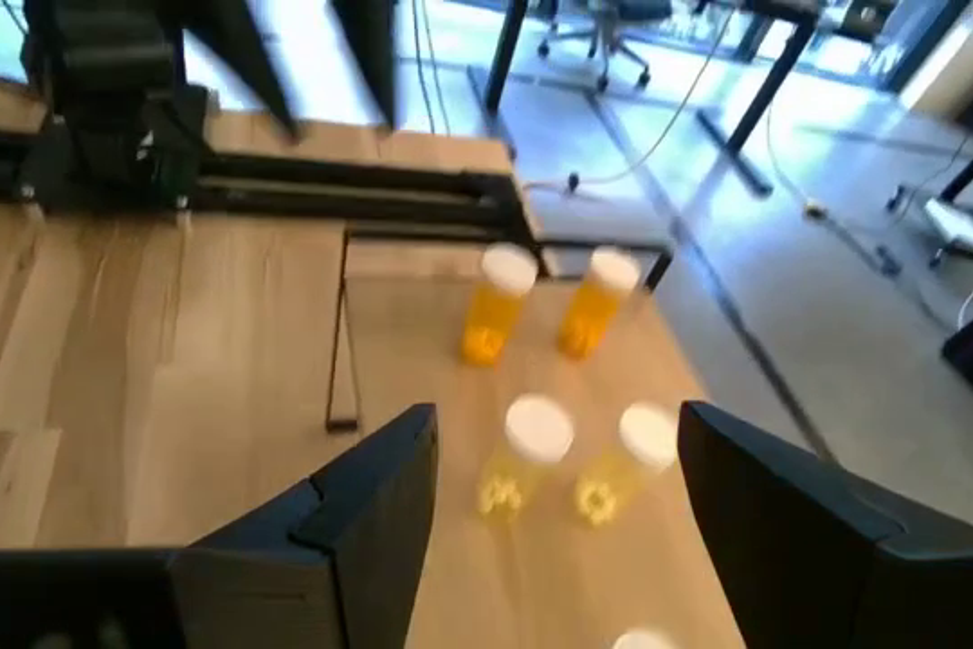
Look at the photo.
Query: The cap @ (539,424) is the goal: which vertical direction on screen gets the yellow-orange medicine bottle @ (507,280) there?
Result: down
Query: Seen in this image, does the gripper lie right or left of the yellow-orange medicine bottle?
Result: right
Query: gripper goes 100 mm forward, fingertips past the yellow-orange medicine bottle?
Result: no
